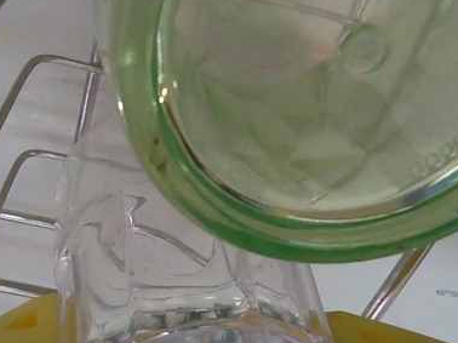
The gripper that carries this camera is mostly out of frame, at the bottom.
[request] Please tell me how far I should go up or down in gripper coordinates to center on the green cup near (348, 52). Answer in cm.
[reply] 4 centimetres up
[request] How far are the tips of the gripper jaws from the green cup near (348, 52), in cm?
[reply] about 9 centimetres
